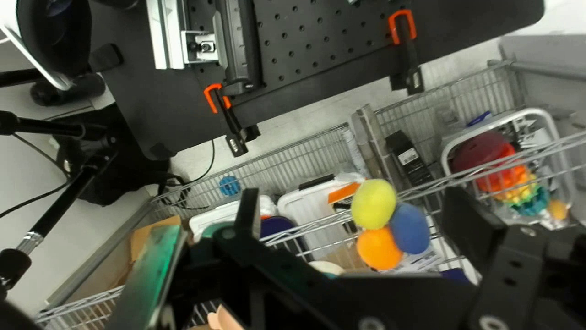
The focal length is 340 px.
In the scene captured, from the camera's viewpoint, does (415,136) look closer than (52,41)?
No

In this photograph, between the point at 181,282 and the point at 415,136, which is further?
the point at 415,136

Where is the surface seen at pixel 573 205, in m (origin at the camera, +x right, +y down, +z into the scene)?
(0.796, 0.114, 0.953)

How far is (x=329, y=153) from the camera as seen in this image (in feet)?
4.069

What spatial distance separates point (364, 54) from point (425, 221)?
0.270 meters

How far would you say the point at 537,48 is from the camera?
2.925 feet

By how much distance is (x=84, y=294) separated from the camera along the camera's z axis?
37.13 inches

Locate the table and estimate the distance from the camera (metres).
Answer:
(329, 55), 0.460 metres

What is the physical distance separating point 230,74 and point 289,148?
768mm

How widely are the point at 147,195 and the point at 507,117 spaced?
1.310m

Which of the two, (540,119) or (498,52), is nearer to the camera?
(540,119)

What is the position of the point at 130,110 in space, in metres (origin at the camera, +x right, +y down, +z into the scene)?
(-0.256, -0.087, 0.532)

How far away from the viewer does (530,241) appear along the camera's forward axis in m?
0.108

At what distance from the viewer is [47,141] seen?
100.9 centimetres

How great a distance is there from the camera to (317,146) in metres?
1.239

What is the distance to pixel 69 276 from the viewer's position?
3.182 ft

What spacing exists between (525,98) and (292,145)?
753 millimetres

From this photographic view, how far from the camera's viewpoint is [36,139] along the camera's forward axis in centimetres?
98.3
